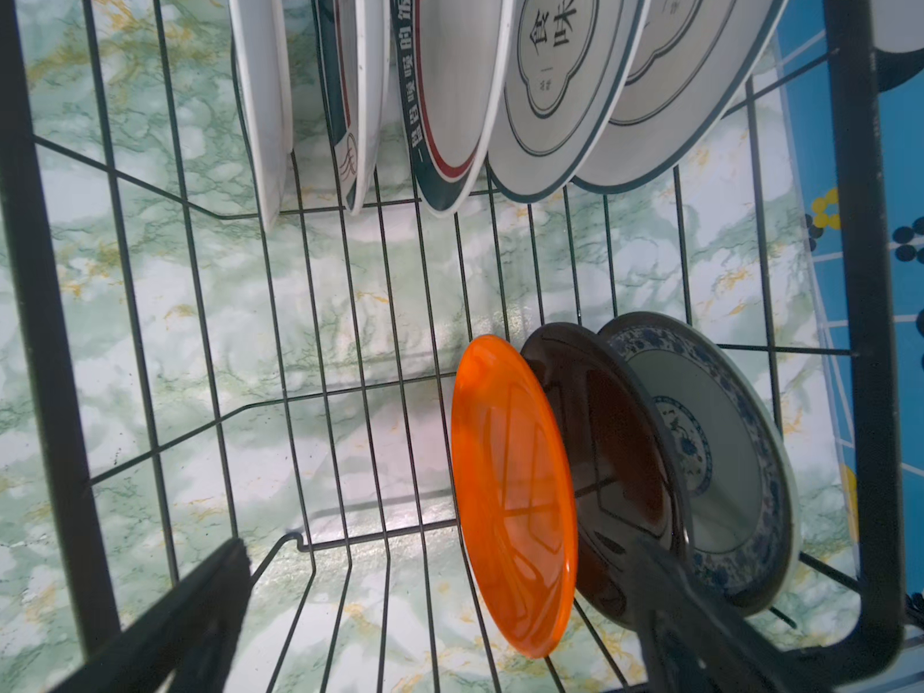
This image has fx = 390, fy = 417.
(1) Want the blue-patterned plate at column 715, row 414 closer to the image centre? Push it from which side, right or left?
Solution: right
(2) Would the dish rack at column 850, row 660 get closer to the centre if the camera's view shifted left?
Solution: no
